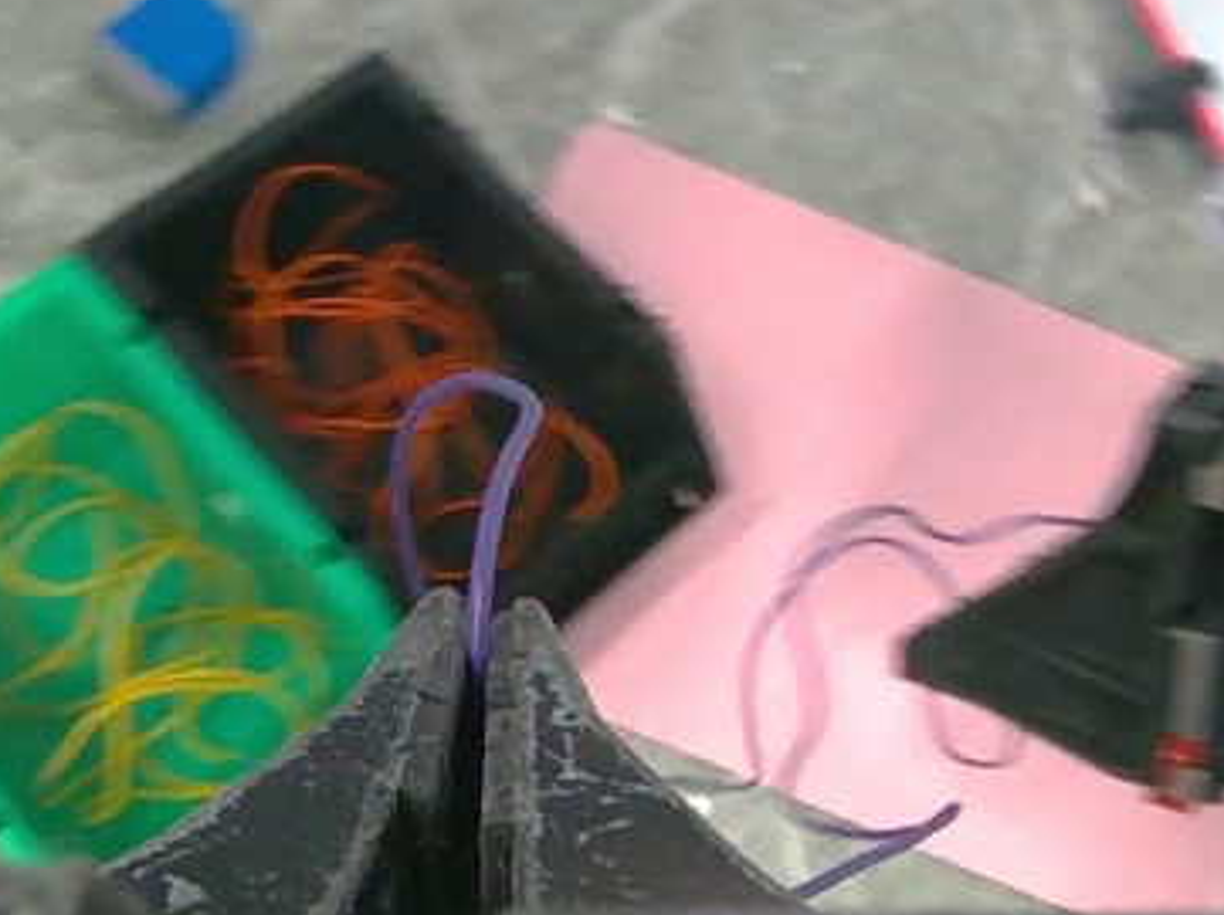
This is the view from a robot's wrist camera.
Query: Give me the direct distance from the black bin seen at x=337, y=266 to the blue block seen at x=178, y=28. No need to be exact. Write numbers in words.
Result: Twelve centimetres.
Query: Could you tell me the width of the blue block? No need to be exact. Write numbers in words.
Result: Five centimetres.
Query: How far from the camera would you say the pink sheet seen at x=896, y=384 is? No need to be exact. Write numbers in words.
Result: Fifty-five centimetres.
